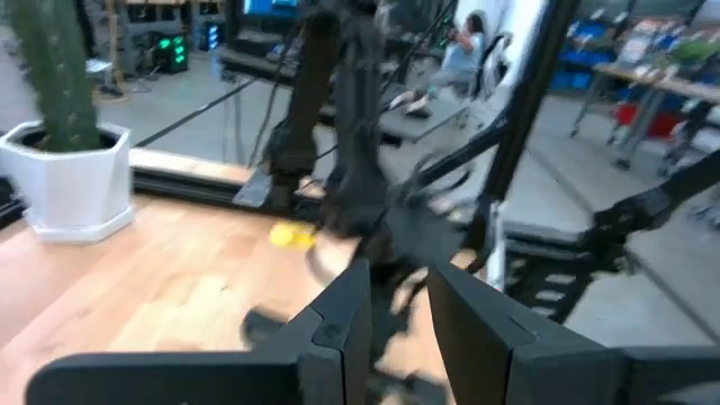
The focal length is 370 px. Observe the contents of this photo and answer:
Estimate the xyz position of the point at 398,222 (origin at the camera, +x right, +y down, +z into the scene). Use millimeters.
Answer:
(28, 13, 287)

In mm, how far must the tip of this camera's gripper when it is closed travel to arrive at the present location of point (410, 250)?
170

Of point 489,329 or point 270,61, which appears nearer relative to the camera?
point 489,329

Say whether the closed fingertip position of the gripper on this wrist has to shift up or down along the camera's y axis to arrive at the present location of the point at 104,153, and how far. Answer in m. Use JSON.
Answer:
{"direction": "up", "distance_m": 0.089}

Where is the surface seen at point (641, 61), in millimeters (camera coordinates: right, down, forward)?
(3055, -1587, 3944)

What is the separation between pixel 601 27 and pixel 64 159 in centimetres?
614.8

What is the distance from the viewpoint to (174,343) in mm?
404

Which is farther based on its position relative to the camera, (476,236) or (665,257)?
(665,257)

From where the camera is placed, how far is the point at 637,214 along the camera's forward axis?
601 mm

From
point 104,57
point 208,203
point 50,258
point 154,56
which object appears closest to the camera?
point 50,258

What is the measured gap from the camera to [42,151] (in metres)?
0.48

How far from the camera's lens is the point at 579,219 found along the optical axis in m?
2.78

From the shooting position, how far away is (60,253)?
49.2 cm

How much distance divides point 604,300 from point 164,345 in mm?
2247

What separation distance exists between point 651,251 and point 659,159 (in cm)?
253.1

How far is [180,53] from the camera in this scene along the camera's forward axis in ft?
15.00

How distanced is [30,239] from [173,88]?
13.386 ft

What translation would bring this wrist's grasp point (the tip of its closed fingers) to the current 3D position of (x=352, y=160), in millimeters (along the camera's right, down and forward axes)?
(-20, -63, 241)

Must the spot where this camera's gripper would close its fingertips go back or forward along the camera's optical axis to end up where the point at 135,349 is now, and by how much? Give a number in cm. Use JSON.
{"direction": "forward", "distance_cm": 28.1}

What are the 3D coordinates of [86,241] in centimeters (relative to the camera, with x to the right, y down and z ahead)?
(-39.5, 5.0, 51.4)

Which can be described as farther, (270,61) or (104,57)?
(104,57)

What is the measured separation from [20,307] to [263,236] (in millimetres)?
302

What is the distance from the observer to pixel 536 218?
8.811ft

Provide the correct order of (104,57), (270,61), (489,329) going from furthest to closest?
(104,57), (270,61), (489,329)

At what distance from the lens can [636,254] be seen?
8.141 feet

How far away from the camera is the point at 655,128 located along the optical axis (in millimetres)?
3795

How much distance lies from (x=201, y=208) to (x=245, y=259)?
0.535 ft
